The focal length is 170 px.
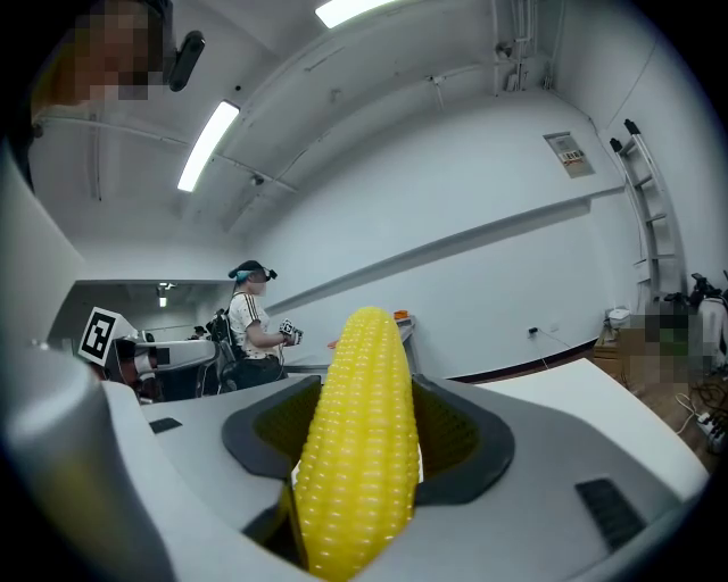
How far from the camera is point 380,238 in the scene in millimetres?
1796

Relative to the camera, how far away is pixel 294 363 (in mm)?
1241

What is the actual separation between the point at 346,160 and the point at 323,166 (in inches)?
15.43

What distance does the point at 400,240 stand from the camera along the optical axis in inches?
66.83

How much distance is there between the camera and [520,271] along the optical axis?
127.7 centimetres

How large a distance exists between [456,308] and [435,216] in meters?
0.926

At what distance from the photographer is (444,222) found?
1492 mm

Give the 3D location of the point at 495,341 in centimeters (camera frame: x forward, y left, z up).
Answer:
(140.8, -126.9, -49.2)

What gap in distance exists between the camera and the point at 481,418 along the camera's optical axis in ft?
0.204

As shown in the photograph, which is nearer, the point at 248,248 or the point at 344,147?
the point at 344,147

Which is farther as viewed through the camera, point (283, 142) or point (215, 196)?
point (215, 196)

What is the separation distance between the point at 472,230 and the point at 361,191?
1.292m

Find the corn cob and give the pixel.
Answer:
(358,431)

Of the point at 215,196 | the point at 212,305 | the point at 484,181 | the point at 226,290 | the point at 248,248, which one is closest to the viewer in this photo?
the point at 484,181

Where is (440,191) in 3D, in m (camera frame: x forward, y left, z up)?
(1.474, -0.744, 0.981)

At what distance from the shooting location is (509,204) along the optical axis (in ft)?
3.936

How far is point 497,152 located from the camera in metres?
1.167

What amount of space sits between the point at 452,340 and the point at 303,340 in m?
2.099
